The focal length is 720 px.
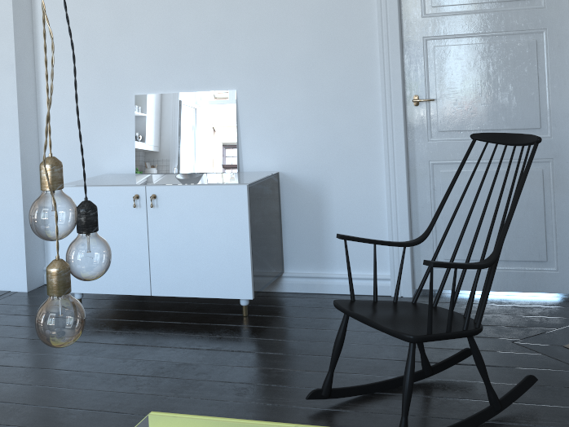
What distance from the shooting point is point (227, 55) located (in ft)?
14.3

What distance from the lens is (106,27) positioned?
15.0 ft

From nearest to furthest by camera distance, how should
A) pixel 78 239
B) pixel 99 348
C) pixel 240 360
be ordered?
pixel 78 239
pixel 240 360
pixel 99 348

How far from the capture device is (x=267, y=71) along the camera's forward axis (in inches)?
169

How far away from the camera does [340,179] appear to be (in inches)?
168

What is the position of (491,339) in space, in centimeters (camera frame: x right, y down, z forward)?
(98, 59, 352)

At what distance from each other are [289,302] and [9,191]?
1.99m

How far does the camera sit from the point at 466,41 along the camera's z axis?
396 cm

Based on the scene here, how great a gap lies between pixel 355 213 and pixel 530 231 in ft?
3.24

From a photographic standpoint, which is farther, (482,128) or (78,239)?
(482,128)

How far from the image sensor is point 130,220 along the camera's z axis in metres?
4.10

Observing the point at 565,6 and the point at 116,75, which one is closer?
the point at 565,6

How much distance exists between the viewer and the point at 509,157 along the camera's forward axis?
4006mm

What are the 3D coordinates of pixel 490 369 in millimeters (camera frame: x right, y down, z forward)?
(874, 651, 3181)

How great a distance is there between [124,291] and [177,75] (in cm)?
134

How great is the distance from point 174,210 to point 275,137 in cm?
78

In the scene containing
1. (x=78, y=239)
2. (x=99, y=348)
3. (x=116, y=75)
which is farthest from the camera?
(x=116, y=75)

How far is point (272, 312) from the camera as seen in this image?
412 cm

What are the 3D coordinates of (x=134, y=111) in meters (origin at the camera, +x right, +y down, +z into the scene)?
(-0.96, -0.66, 4.60)

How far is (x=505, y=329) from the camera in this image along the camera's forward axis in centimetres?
364

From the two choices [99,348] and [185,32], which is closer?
[99,348]

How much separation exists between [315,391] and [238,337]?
91 cm

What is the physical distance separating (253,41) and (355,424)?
7.82 feet
